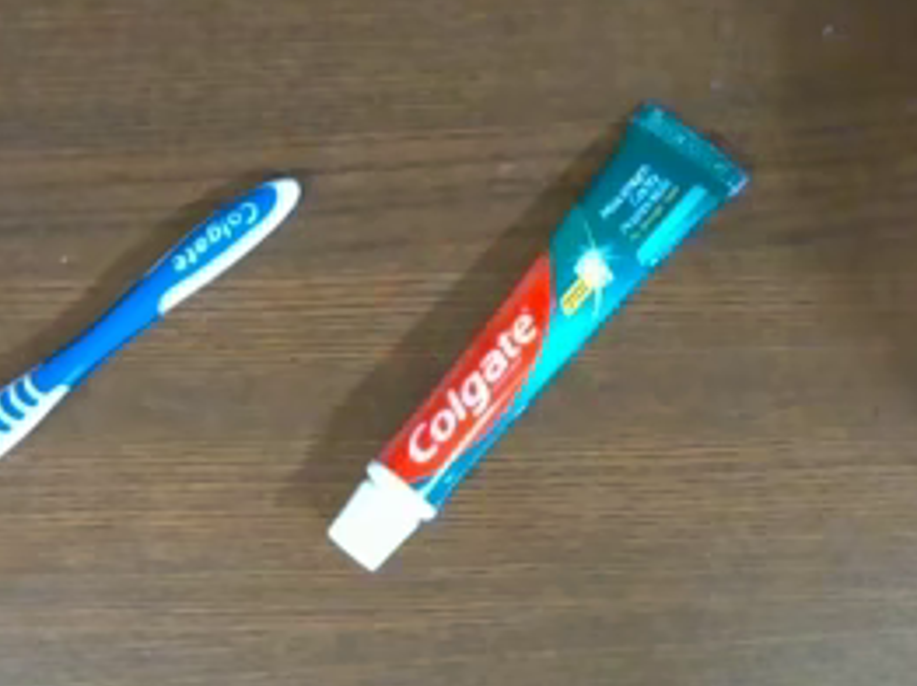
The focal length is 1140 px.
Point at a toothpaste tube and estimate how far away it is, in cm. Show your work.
Location: (670, 180)
Endpoints: (330, 532), (702, 138)
Size in pixels = √((702 - 330)² + (532 - 138)²) = 542 px
Physical size ≈ 14.5 cm
Distance from the camera = focal length · physical size / size in pixels = 1140 · 14.5 / 542 = 30.5 cm
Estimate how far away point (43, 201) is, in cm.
30.1
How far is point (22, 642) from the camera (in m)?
0.299
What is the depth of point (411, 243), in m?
0.308
